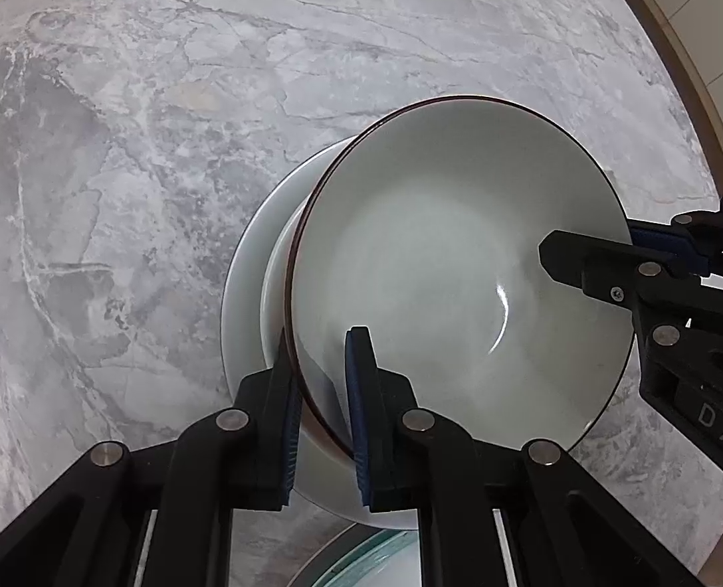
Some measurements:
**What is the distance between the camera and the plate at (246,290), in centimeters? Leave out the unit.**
14.2

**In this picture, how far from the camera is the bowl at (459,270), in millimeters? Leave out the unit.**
156

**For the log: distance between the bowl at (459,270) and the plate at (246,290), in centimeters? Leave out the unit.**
8.0

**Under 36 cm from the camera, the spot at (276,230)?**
yes

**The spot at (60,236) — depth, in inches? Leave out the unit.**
6.9

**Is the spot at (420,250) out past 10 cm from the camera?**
yes

